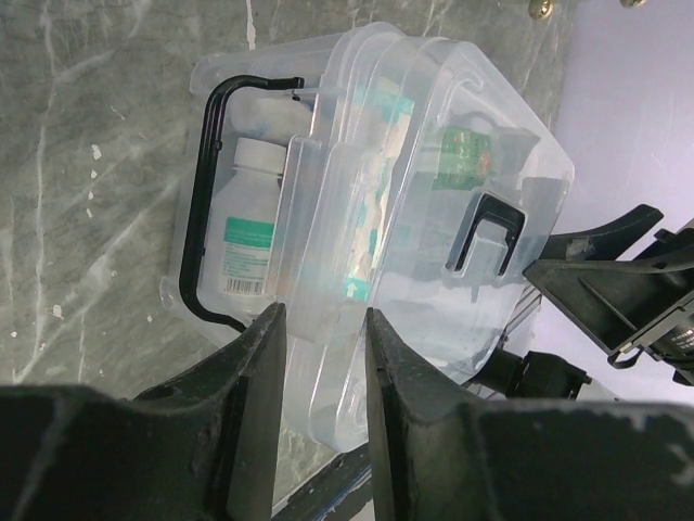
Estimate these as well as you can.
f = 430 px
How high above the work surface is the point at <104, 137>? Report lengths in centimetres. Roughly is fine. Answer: Measured up from the work surface, the point at <104, 137> is at 0 centimeters.
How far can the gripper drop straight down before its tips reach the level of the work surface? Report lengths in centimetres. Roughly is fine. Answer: The tool tip's height over the work surface is 15 centimeters.
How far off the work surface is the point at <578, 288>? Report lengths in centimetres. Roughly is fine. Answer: Relative to the work surface, the height of the point at <578, 288> is 18 centimeters.
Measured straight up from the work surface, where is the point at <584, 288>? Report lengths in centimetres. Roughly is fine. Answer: Measured up from the work surface, the point at <584, 288> is at 18 centimeters.
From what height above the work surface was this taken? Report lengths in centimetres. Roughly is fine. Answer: The camera is 24 centimeters above the work surface.
